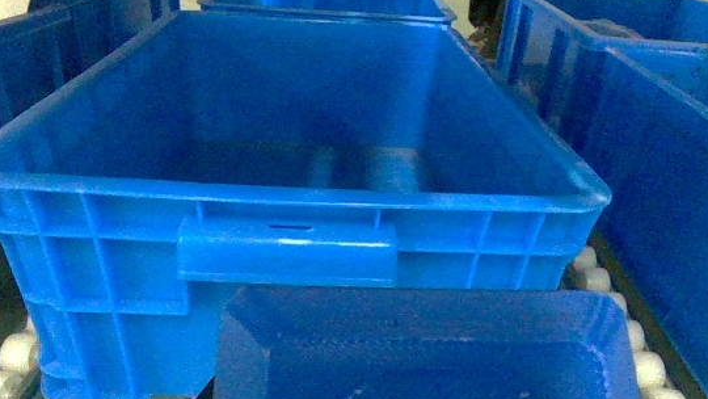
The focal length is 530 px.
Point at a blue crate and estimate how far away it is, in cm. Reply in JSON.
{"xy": [207, 135], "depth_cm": 64.9}
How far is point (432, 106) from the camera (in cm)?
61.6
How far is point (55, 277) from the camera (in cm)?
26.3
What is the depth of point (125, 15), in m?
0.77
